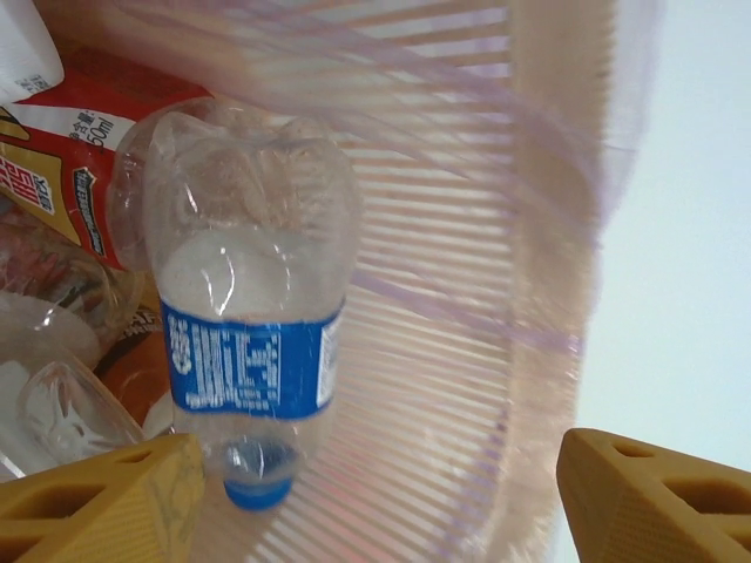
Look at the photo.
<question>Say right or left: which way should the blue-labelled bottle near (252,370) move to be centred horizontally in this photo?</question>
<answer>right</answer>
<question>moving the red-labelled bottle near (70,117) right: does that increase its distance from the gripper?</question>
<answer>Nope</answer>
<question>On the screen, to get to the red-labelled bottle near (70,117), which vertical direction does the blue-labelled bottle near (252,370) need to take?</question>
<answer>up</answer>
